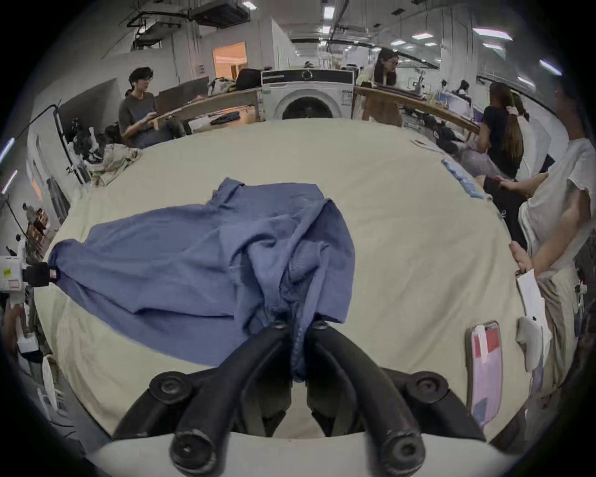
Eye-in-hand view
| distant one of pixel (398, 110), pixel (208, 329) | Pixel (398, 110) |
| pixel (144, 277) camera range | 17.0 centimetres |
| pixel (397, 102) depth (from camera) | 80.3 centimetres |
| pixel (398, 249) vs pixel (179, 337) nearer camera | Pixel (179, 337) |
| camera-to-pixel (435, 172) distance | 38.9 centimetres |
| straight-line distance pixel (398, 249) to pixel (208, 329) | 25.8 centimetres |
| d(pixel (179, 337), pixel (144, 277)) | 9.5 centimetres |
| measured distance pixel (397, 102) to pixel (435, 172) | 84.5 centimetres |
